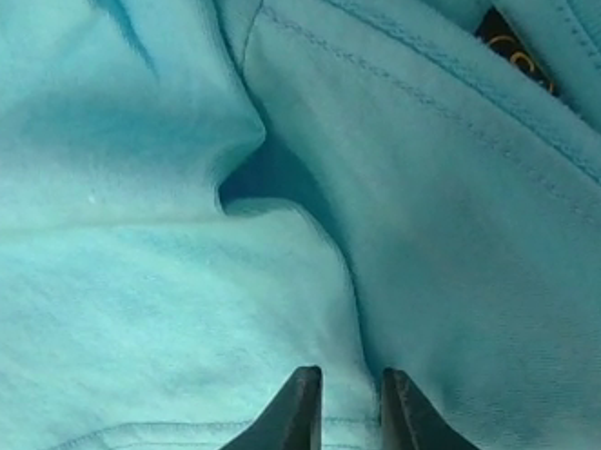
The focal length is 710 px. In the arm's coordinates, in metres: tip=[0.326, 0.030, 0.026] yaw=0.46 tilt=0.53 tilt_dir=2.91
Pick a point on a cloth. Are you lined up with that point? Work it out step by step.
Cloth: at (146, 133)
Spot straight below the gripper: (359, 372)
Offset right in the image: about -0.038 m
Offset up in the image: about 0.052 m
Image right, in the arm's axes = (cos(yaw), sin(yaw)) = (cos(0.46), sin(0.46)) = (0.896, 0.444)
Image up, in the arm's axes = (-sin(yaw), cos(yaw)) = (-0.444, 0.896)
Move = offset right * image right + offset up * image up = -0.038 * (0.896, 0.444) + 0.052 * (-0.444, 0.896) = (-0.057, 0.030) m
Goal = tip + move = (0.326, 0.030) + (-0.057, 0.030) = (0.269, 0.060) m
Distance to move = sqrt((-0.057)^2 + 0.030^2) = 0.064 m
Lined up (within 0.02 m)? 0.064 >= 0.02, so no
